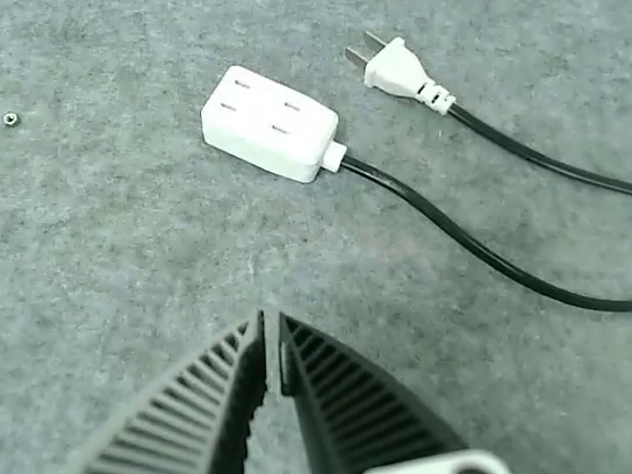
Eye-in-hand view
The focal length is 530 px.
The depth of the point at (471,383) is 0.196 meters.
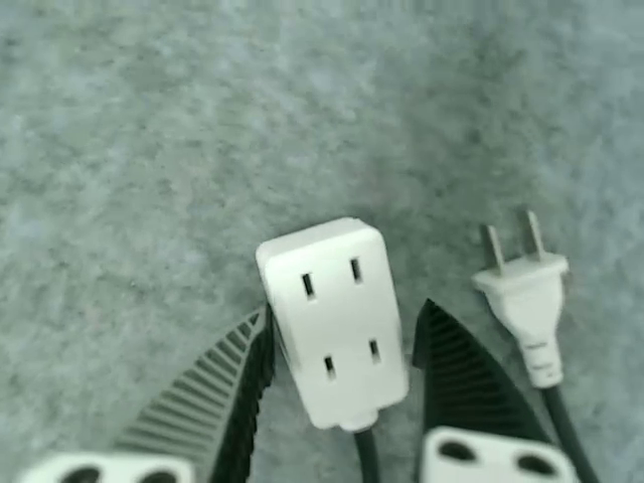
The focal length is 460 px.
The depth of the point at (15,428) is 0.117 meters.
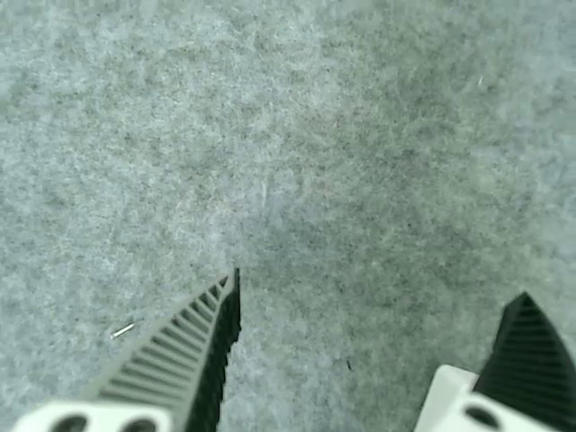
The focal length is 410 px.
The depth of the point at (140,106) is 0.137 meters.
